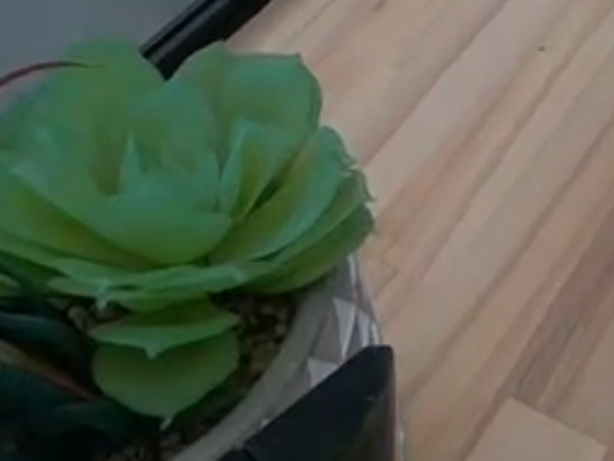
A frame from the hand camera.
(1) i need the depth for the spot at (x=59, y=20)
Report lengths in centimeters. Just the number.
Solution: 224.2
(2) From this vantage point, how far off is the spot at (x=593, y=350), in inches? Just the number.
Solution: 11.6
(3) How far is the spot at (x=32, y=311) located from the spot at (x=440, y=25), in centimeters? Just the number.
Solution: 33.7
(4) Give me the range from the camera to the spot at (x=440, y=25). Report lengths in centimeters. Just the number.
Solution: 44.3
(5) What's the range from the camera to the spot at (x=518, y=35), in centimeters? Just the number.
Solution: 42.5
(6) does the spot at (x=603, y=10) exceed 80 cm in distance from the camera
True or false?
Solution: false
